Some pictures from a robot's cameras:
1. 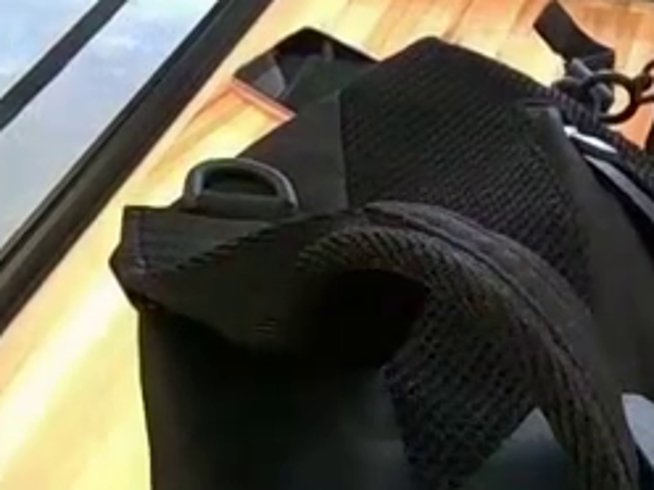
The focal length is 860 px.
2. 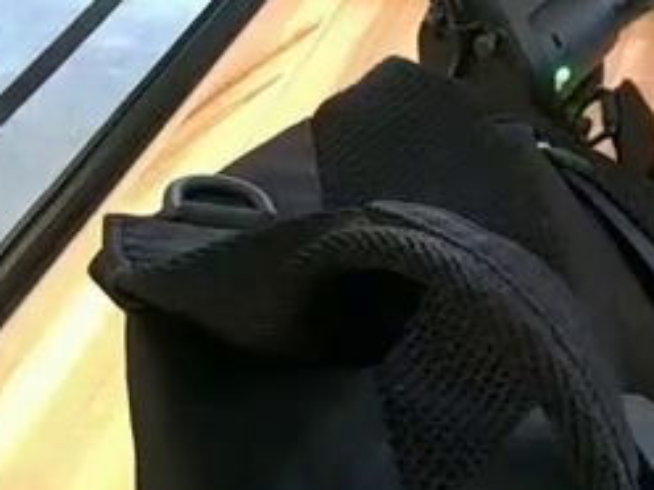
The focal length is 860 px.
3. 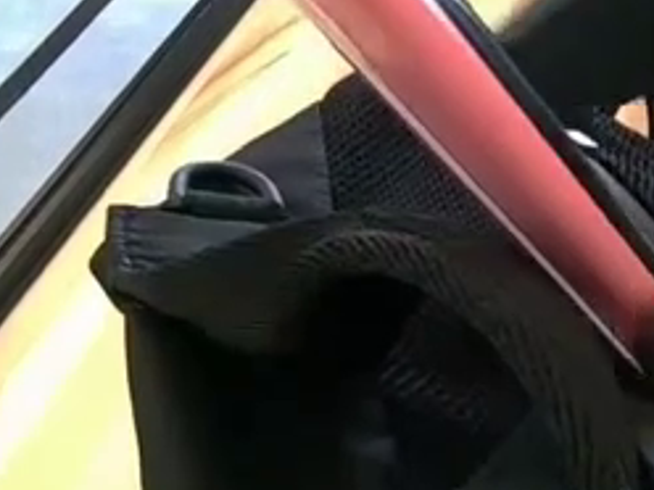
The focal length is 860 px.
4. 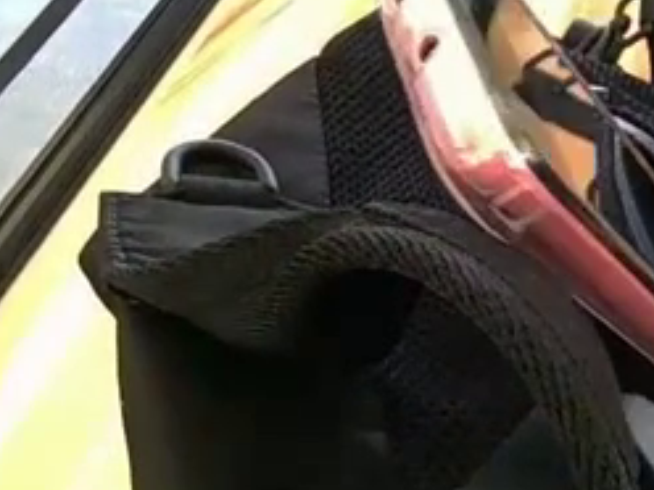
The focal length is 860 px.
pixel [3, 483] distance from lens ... 45.0 centimetres
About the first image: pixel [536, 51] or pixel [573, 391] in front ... pixel [573, 391]
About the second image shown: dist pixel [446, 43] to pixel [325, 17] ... 35.7 centimetres
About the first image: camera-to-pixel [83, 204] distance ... 56.6 centimetres
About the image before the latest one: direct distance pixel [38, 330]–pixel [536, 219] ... 46.5 centimetres
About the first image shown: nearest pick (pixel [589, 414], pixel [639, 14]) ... pixel [589, 414]
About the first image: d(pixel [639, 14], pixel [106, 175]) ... 38.0 centimetres
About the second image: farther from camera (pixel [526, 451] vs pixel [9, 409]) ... pixel [9, 409]
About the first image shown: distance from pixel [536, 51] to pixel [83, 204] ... 31.3 centimetres
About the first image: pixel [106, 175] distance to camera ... 58.0 centimetres
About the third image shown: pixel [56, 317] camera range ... 52.4 centimetres
